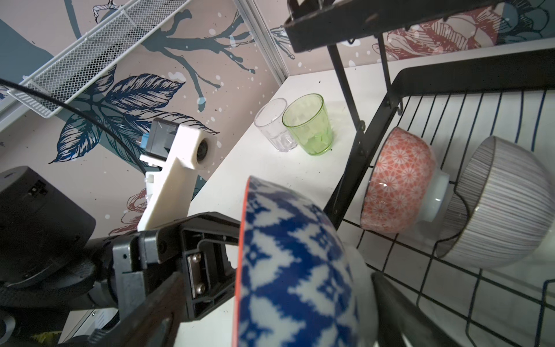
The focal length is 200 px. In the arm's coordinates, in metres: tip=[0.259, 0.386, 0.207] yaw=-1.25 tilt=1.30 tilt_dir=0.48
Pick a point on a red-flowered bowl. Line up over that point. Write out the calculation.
Red-flowered bowl: at (405, 169)
Going straight down, the gripper lands at: (360, 333)
Gap right in the image ≈ 0.092 m
Gap up in the image ≈ 0.094 m
Image right, in the arm's axes = (cos(yaw), sin(yaw)) = (cos(-1.25), sin(-1.25)) = (0.315, -0.949)
Image up, in the arm's axes = (-sin(yaw), cos(yaw)) = (0.949, 0.315)
Move = gap right × image right + gap up × image up = 0.092 × (0.315, -0.949) + 0.094 × (0.949, 0.315) = (0.118, -0.058) m
New position = tip + move = (0.259, 0.386) + (0.118, -0.058) = (0.377, 0.328) m
Distance to move = √(0.118² + (-0.058)²) = 0.131 m
Lined up already (within 0.02 m)? 0.131 ≥ 0.02, so no
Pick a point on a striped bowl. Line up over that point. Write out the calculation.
Striped bowl: at (498, 221)
Going straight down, the gripper lands at: (360, 333)
Gap right in the image ≈ 0.126 m
Gap up in the image ≈ 0.039 m
Image right, in the arm's axes = (cos(yaw), sin(yaw)) = (cos(-1.25), sin(-1.25)) = (0.315, -0.949)
Image up, in the arm's axes = (-sin(yaw), cos(yaw)) = (0.949, 0.315)
Move = gap right × image right + gap up × image up = 0.126 × (0.315, -0.949) + 0.039 × (0.949, 0.315) = (0.077, -0.107) m
New position = tip + move = (0.259, 0.386) + (0.077, -0.107) = (0.336, 0.279) m
Distance to move = √(0.077² + (-0.107)²) = 0.132 m
Lined up already (within 0.02 m)? 0.132 ≥ 0.02, so no
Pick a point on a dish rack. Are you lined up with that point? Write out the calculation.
Dish rack: at (461, 101)
Going straight down, the gripper lands at: (360, 333)
Gap right in the image ≈ 0.224 m
Gap up in the image ≈ 0.236 m
Image right, in the arm's axes = (cos(yaw), sin(yaw)) = (cos(-1.25), sin(-1.25)) = (0.315, -0.949)
Image up, in the arm's axes = (-sin(yaw), cos(yaw)) = (0.949, 0.315)
Move = gap right × image right + gap up × image up = 0.224 × (0.315, -0.949) + 0.236 × (0.949, 0.315) = (0.295, -0.138) m
New position = tip + move = (0.259, 0.386) + (0.295, -0.138) = (0.554, 0.248) m
Distance to move = √(0.295² + (-0.138)²) = 0.326 m
Lined up (within 0.02 m)? 0.326 ≥ 0.02, so no
